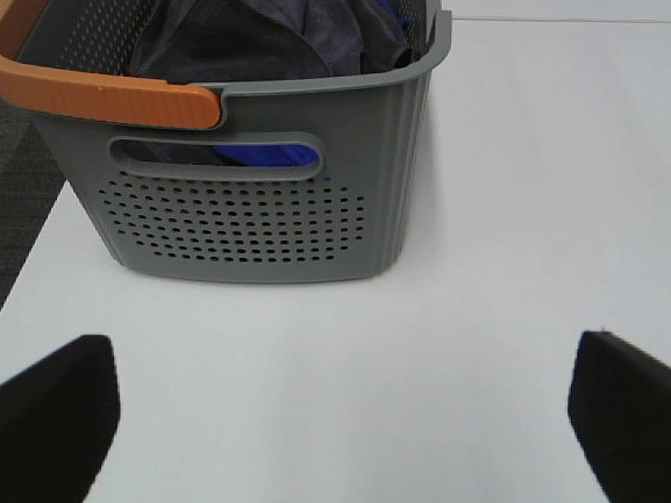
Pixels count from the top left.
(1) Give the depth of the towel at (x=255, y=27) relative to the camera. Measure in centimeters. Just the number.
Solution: 44.8
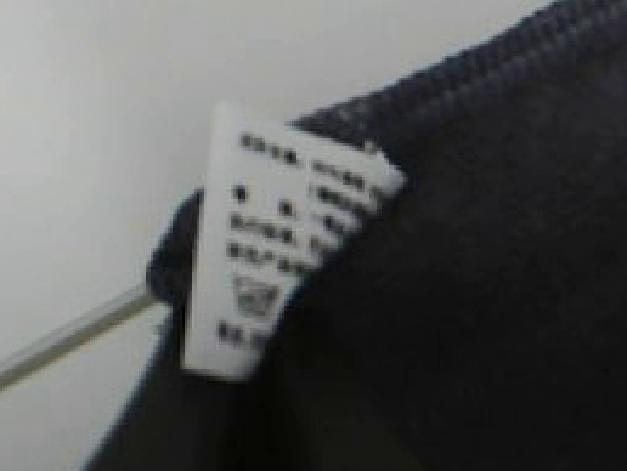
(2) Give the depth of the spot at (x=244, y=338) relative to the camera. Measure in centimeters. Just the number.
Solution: 11.0
